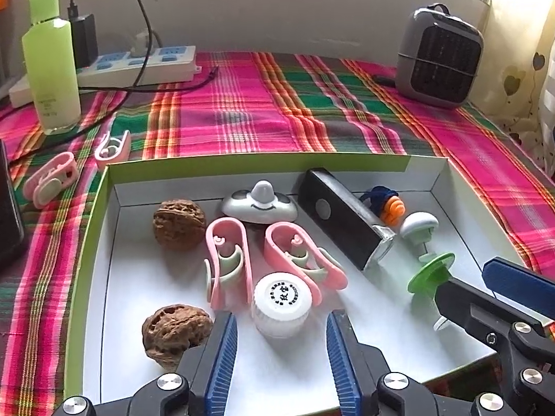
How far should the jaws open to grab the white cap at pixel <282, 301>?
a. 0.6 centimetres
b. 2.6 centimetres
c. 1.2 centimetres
b
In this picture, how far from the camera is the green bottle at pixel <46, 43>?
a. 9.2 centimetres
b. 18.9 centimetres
b
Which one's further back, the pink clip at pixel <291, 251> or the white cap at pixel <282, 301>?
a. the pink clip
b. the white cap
a
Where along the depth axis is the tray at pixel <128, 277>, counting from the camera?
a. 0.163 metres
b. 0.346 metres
a
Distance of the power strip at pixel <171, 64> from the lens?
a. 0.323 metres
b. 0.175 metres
a
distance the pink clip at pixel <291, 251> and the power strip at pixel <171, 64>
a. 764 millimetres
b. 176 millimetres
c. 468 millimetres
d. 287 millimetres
d
